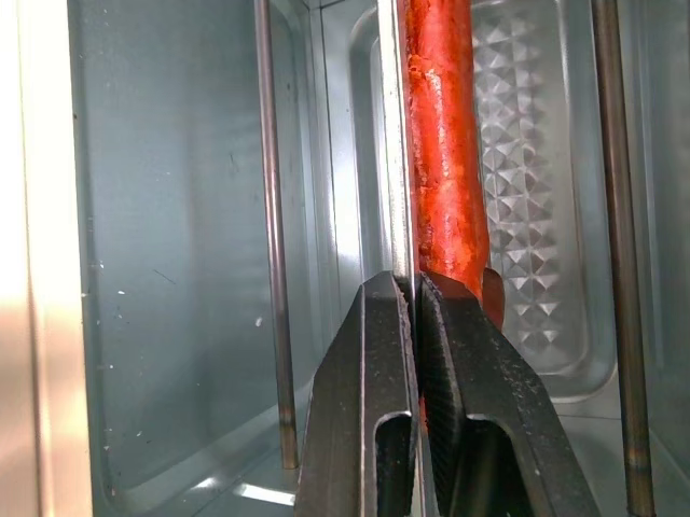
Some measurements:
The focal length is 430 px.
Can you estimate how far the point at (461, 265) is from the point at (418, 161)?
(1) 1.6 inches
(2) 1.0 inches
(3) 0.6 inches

(2)

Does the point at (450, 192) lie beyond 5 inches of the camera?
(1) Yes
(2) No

(2)

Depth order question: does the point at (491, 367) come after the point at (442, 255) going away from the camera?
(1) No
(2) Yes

(1)

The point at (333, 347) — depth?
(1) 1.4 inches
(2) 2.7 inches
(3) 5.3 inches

(2)

